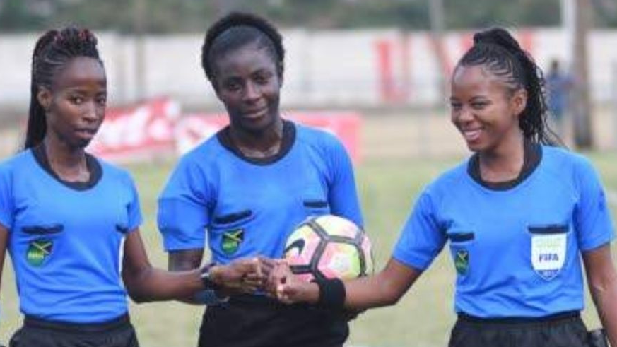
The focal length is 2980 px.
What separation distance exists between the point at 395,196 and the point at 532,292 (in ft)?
93.0

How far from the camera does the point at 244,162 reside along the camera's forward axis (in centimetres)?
1009

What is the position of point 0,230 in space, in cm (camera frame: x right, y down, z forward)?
(-98, 18, 947)

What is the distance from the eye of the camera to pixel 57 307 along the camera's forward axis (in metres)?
9.51

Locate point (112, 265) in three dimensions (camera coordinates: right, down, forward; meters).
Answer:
(-0.64, 0.30, 9.70)

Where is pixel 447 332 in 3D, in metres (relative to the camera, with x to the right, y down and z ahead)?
(0.89, 1.02, 19.15)

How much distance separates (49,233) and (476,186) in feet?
4.51

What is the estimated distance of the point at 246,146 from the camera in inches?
399

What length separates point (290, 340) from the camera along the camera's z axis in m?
10.00

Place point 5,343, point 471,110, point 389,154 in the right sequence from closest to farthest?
point 471,110, point 5,343, point 389,154

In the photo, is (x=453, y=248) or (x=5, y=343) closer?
(x=453, y=248)

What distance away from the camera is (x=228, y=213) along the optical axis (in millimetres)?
10024

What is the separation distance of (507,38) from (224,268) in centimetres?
118

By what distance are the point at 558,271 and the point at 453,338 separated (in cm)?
42

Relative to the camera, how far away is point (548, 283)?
30.0ft

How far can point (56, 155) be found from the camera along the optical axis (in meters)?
9.68

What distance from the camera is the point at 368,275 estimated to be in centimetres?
993

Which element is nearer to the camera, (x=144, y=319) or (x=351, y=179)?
(x=351, y=179)

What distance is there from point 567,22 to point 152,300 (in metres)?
66.0

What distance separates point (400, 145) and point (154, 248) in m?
35.0

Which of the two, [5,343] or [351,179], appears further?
[5,343]

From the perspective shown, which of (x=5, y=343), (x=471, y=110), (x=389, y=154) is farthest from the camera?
(x=389, y=154)

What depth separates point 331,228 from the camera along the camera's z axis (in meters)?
9.77
